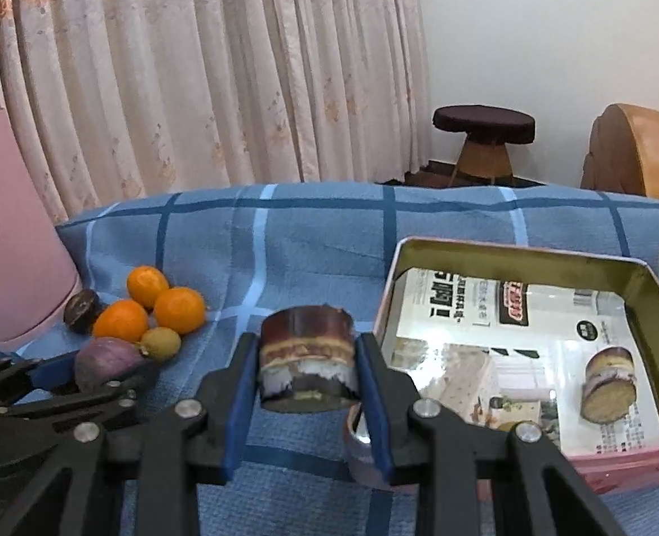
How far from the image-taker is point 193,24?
86.7cm

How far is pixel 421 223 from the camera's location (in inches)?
10.16

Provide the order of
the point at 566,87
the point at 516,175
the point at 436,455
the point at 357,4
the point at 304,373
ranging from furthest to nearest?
the point at 516,175 → the point at 566,87 → the point at 357,4 → the point at 304,373 → the point at 436,455

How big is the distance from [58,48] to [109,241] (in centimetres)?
83.9

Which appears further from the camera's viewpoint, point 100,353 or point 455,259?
point 455,259

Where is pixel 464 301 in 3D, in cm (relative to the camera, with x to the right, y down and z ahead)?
(9.5, 2.4, 23.1)

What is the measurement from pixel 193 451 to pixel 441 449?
5.5cm

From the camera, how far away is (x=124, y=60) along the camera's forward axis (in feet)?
2.548

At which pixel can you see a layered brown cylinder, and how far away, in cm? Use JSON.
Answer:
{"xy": [307, 362], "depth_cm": 10.0}

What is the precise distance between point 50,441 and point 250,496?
97 millimetres

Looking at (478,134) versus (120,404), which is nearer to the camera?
(120,404)

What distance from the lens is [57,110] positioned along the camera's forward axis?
65.4cm

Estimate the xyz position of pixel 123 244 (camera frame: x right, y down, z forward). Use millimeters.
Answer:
(-207, -23, 304)

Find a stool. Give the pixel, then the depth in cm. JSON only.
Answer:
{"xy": [485, 131], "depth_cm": 162.4}

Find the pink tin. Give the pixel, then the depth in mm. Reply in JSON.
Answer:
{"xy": [513, 249], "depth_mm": 211}

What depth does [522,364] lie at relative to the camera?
0.185 m

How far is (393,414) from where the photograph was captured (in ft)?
0.259

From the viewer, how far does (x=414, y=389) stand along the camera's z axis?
0.090 m

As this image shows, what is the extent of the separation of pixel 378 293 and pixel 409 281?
26mm

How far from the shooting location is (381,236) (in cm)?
26.1
